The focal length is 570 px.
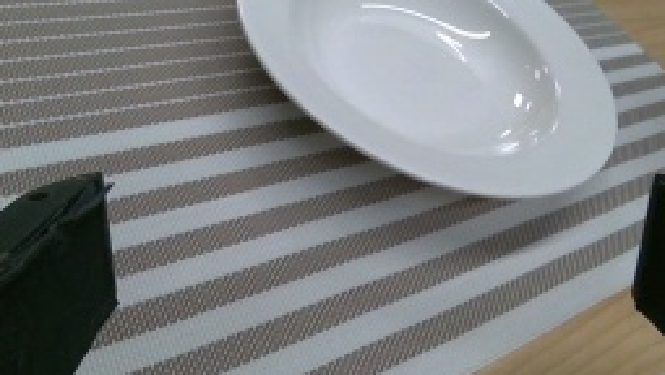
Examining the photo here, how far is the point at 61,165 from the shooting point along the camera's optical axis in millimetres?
222

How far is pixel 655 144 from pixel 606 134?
10.1 centimetres

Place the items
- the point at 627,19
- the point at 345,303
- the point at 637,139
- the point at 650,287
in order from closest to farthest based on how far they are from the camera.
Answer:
the point at 650,287 < the point at 345,303 < the point at 637,139 < the point at 627,19

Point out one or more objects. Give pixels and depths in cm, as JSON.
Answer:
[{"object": "deep plate", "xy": [423, 53], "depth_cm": 33.8}]

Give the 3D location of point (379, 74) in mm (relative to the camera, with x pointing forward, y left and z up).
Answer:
(314, -26, 63)

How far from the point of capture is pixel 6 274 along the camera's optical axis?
2.48 inches

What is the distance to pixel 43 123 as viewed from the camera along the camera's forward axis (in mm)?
231

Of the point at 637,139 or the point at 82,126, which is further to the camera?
the point at 637,139

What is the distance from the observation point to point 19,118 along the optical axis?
229mm

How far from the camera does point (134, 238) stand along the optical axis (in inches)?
8.39

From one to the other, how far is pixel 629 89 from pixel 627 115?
0.106ft

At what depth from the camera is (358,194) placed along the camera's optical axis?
260 millimetres

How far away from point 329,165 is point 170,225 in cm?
8.0

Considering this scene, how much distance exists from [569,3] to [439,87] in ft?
0.645

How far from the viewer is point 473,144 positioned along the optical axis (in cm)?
30.0

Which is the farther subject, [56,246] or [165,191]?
[165,191]

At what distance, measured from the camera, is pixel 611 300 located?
270 mm

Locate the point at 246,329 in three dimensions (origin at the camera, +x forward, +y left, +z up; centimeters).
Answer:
(20.6, 3.1, -5.1)
